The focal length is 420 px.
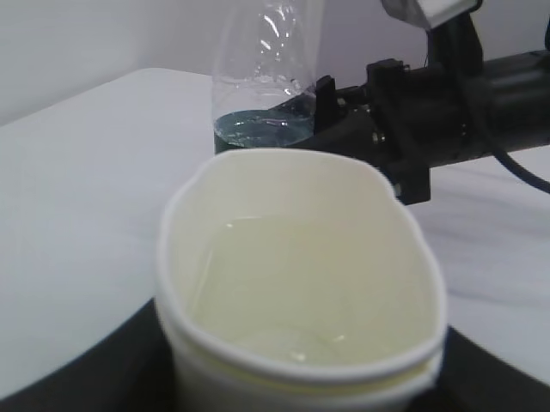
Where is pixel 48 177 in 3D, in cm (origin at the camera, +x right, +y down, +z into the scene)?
(-18.5, -1.2, 34.8)

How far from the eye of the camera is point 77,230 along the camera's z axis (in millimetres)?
290

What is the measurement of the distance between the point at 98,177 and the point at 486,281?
30.3cm

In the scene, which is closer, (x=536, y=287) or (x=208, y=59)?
(x=536, y=287)

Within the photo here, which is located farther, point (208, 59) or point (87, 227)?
point (208, 59)

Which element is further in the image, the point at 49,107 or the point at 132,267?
the point at 49,107

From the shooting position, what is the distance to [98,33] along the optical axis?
20.90 inches

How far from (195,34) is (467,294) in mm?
616

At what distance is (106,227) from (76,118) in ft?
0.695

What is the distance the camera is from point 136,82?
57.0 cm

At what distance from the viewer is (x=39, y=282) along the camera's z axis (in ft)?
0.807

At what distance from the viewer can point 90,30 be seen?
0.519 m

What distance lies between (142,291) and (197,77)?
0.420 m

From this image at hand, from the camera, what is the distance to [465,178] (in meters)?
0.395

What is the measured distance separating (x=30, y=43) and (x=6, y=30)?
32 mm

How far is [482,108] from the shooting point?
219 millimetres

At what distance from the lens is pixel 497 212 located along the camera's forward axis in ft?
1.145

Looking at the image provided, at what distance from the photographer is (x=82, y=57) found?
51.7 centimetres

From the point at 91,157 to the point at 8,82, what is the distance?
139 mm

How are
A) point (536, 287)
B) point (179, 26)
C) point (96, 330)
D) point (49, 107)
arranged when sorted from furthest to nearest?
point (179, 26) > point (49, 107) > point (536, 287) > point (96, 330)

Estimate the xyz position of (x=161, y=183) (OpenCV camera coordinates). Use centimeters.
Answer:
(-9.4, -0.7, 35.0)

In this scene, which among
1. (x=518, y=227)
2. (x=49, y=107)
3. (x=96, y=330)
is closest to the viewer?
(x=96, y=330)

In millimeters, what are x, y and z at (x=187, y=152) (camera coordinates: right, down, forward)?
(-82, -37, 398)
